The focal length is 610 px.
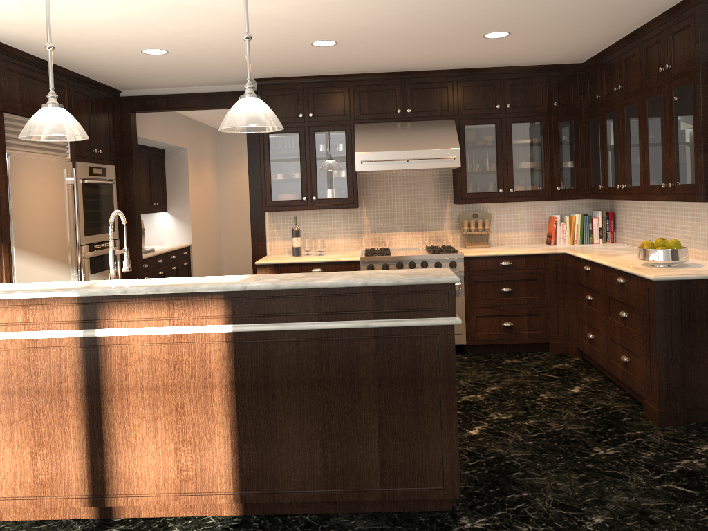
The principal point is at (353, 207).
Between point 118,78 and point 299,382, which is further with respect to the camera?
point 118,78

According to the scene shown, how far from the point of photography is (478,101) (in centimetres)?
567

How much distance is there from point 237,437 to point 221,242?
23.2ft

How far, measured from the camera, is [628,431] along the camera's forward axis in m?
3.63

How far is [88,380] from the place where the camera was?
278cm

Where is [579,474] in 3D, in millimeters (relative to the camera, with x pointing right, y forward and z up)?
(1145, 3106, -1358)

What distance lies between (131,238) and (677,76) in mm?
4951

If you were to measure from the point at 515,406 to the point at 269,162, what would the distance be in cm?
305

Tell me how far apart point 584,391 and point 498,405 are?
697 millimetres

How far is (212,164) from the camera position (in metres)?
9.29

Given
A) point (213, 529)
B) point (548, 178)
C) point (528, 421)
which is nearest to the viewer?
point (213, 529)

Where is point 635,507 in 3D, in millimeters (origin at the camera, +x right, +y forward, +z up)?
(1277, 2768, -1360)

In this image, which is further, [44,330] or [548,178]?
[548,178]

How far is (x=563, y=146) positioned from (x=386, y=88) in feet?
5.65

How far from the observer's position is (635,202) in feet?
17.5

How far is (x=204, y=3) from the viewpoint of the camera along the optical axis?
3.47 meters

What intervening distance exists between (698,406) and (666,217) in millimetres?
1599

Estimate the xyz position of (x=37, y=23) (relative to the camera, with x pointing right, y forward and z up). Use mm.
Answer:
(-1927, 3718, 1125)

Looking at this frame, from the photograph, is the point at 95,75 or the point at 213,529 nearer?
the point at 213,529

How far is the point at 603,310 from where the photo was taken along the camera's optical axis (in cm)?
456

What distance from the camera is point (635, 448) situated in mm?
3388

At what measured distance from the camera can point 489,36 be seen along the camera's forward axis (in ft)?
14.9

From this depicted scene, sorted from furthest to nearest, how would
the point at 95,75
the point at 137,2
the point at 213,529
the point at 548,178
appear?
the point at 548,178 → the point at 95,75 → the point at 137,2 → the point at 213,529
